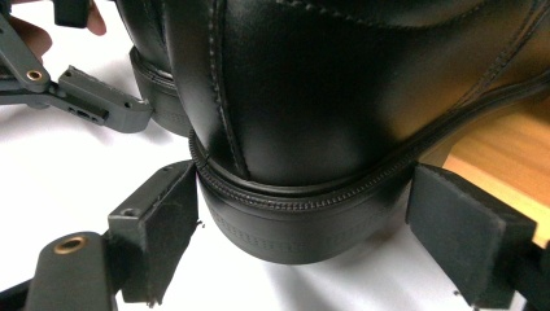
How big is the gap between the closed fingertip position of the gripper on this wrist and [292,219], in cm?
3.8

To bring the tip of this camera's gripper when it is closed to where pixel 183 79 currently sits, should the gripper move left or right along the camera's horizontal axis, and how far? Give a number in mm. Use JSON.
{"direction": "left", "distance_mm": 29}

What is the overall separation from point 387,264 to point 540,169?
0.314 feet

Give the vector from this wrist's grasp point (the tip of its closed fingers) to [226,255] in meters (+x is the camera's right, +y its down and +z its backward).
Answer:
(-0.033, 0.045, -0.032)

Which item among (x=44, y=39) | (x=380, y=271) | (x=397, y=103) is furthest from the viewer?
(x=44, y=39)

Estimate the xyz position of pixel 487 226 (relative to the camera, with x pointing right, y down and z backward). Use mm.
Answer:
(48, 16, -63)

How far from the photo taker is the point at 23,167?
0.662ft

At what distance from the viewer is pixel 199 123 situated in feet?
0.227

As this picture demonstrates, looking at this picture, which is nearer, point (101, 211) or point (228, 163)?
point (228, 163)

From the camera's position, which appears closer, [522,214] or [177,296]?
[522,214]

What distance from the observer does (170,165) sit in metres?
0.088

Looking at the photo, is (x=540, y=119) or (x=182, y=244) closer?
(x=182, y=244)

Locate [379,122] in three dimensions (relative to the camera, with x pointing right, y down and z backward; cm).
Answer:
(2.4, -0.7, -6.4)

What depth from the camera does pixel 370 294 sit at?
12.5 cm

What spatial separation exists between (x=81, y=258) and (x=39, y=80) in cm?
13.3

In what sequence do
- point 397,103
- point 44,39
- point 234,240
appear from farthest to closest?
point 44,39, point 234,240, point 397,103

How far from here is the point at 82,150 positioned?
20.1 centimetres

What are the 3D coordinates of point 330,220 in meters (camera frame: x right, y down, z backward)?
(0.015, 0.018, -0.078)

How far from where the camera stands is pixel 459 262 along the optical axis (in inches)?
2.81

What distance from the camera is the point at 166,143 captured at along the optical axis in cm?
19.3

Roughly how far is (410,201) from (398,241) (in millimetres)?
54

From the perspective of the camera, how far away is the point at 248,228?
8.5 cm

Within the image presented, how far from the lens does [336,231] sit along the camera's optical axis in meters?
0.082

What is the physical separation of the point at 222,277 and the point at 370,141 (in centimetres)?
10.7

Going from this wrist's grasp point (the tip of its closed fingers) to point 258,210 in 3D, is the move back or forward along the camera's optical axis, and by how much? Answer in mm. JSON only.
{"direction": "back", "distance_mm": 36}

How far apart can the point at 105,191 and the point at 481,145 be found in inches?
8.88

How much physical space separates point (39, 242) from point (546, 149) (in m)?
0.289
